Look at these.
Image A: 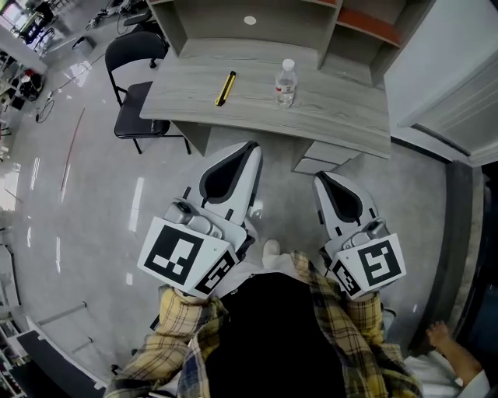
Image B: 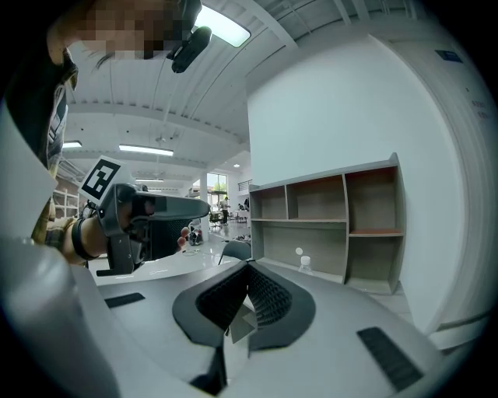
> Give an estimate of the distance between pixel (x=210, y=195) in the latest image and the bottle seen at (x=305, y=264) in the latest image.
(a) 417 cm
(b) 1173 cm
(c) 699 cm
a
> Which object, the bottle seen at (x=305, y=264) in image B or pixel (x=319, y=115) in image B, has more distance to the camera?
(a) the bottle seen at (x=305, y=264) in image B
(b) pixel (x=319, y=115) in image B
b
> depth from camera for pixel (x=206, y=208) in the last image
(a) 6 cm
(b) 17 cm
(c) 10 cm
b
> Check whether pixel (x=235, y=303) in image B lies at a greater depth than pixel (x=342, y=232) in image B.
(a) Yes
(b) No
b
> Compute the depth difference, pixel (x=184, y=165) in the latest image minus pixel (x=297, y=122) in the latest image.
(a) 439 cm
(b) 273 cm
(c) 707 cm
b
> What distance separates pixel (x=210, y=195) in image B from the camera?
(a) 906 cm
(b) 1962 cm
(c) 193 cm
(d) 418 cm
d
